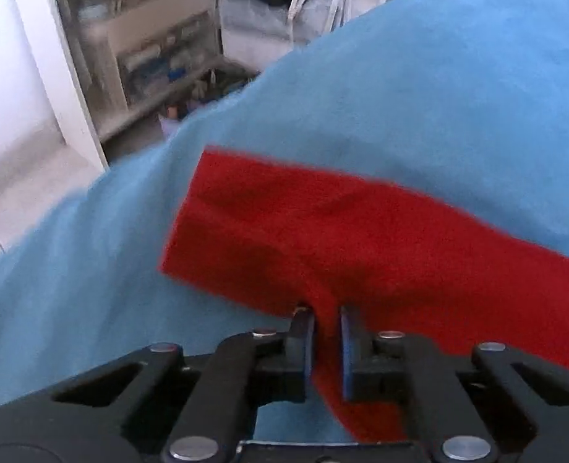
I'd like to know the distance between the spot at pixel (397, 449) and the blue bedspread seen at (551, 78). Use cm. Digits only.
33.0

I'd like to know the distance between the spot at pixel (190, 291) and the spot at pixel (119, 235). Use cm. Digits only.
4.7

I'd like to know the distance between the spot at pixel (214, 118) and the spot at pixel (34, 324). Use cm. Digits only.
15.1

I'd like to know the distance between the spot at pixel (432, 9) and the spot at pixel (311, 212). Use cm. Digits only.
25.8

